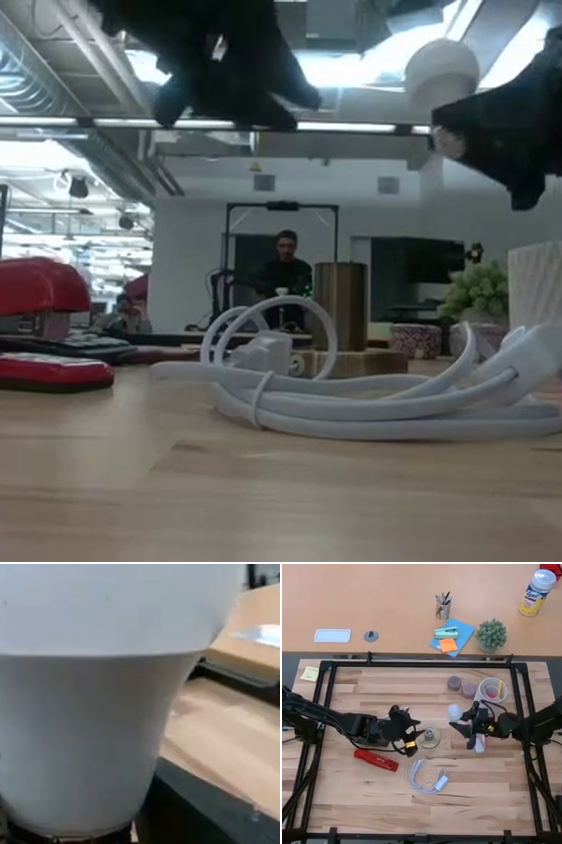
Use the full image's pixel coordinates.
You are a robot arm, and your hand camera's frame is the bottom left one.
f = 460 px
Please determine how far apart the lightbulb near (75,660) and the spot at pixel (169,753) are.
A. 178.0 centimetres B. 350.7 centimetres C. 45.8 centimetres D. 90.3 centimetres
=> C.
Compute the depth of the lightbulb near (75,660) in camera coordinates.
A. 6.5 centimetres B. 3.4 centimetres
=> A.
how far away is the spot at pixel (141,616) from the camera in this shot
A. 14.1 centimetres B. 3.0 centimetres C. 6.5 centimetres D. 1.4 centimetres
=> C.
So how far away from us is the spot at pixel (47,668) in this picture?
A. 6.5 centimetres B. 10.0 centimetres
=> A.
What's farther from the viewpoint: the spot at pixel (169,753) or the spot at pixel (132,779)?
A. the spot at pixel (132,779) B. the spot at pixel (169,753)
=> B.
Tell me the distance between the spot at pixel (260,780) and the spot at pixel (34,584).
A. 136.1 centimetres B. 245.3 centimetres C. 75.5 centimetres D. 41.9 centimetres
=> D.
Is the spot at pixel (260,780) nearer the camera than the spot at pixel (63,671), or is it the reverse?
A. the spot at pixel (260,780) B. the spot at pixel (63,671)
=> B.
